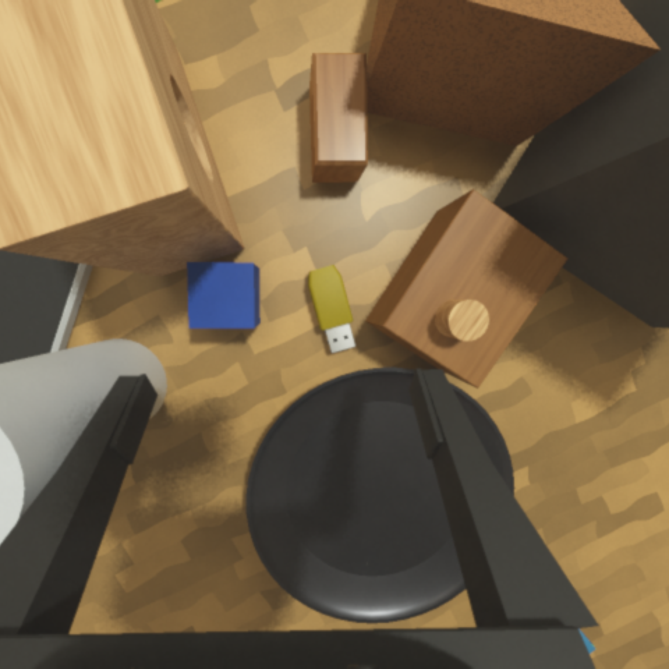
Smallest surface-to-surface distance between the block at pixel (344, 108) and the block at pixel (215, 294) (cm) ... 5
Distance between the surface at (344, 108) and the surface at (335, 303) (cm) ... 8
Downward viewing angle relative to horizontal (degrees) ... 80
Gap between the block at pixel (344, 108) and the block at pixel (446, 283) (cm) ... 4
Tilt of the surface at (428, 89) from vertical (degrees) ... 0
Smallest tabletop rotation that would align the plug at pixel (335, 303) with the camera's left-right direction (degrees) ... 75
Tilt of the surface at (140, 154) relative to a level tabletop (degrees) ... 0
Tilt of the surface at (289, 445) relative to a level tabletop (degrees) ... 20
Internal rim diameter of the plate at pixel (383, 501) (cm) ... 13
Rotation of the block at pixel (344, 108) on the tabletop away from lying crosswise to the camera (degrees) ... 89
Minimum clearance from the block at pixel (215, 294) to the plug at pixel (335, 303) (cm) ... 2
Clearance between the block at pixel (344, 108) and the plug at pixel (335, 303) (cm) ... 4
